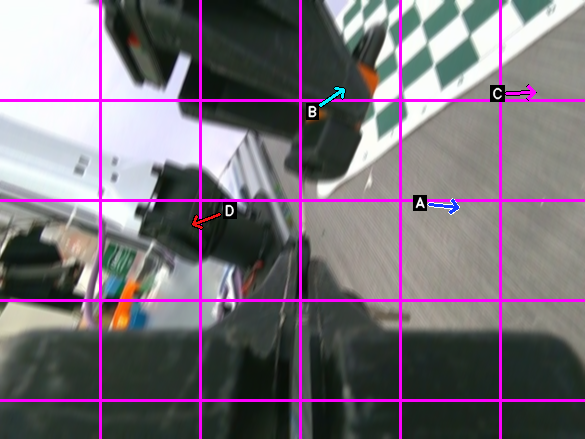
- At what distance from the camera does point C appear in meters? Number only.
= 0.254
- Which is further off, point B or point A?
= point A
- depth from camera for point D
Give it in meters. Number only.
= 0.401
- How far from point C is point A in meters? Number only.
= 0.091
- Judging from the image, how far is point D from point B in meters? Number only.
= 0.289
